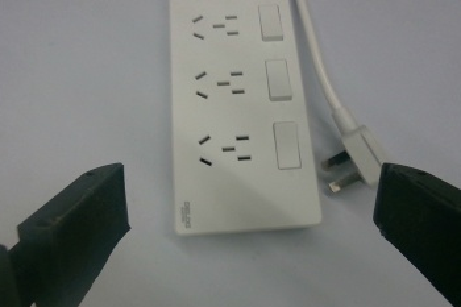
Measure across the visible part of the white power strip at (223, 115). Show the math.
Physical size ~ 8.3 cm
Edge pixels: (173, 117), (306, 112)
Size in the image = sqrt((306 - 173)**2 + (117 - 112)**2) = 133 px
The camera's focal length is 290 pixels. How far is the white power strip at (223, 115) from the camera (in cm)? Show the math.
Depth = focal length * physical size / size in the image = 290 * 8.3 / 133 = 18.1 cm
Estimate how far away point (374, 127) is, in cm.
20.1
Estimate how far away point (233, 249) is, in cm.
18.3
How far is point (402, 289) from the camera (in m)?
0.175
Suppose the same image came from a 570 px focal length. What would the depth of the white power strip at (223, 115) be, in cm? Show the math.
Depth = focal length * physical size / size in the image = 570 * 8.3 / 133 = 35.6 cm
